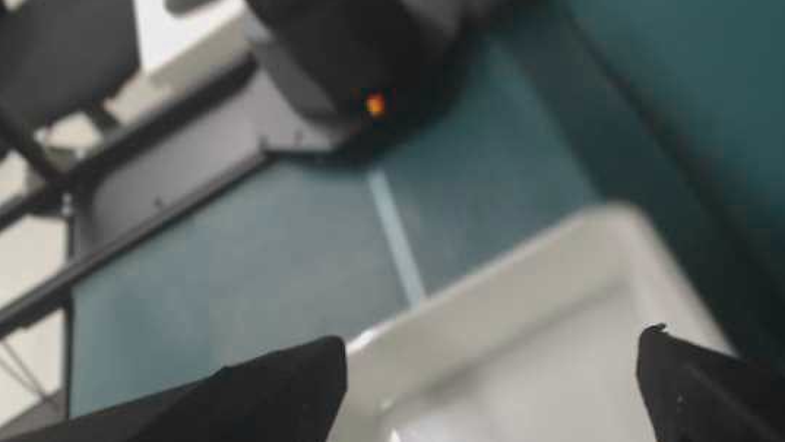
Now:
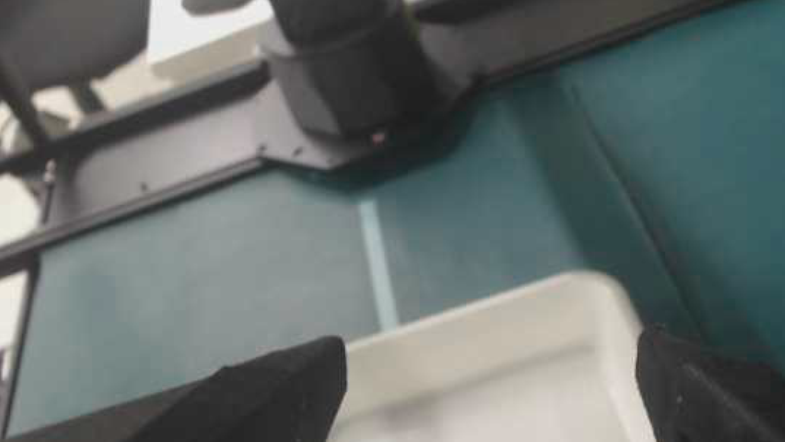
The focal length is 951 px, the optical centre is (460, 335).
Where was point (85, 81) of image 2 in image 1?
[97, 102]
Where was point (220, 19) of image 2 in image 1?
[202, 15]
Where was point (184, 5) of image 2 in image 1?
[167, 8]
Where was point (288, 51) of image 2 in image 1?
[266, 35]
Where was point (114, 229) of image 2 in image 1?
[136, 250]
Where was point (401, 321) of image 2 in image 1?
[427, 293]
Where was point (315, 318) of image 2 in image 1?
[342, 305]
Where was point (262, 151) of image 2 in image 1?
[264, 144]
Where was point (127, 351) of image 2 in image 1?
[168, 372]
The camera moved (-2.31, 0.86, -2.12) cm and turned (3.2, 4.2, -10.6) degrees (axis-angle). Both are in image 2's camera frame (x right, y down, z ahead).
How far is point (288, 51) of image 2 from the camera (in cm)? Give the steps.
In image 1: (266, 35)
Lens distortion: small
Corrected for the turn = (266, 35) rotated by (-3.2, -4.2, 10.6) degrees = (251, 51)
Parallax in x = 251 - 288 = -37 px
Pixels from centre = 251 - 460 = -209 px
Depth = (focal length * move right - pixels from centre * move ahead) / parallax = (951 * (-2.31) - (-209) * (-2.12)) / (-37) = (-2196.81 - 443.08) / (-37) = -2639.89 / (-37) = 71.3 cm
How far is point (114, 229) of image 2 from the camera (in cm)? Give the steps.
In image 1: (136, 250)
Lens distortion: small
Corrected for the turn = (136, 250) rotated by (-3.2, -4.2, 10.6) degrees = (75, 236)
Parallax in x = 75 - 114 = -39 px
Pixels from centre = 75 - 460 = -385 px
Depth = (focal length * move right - pixels from centre * move ahead) / parallax = (951 * (-2.31) - (-385) * (-2.12)) / (-39) = (-2196.81 - 816.2) / (-39) = -3013.01 / (-39) = 77.3 cm
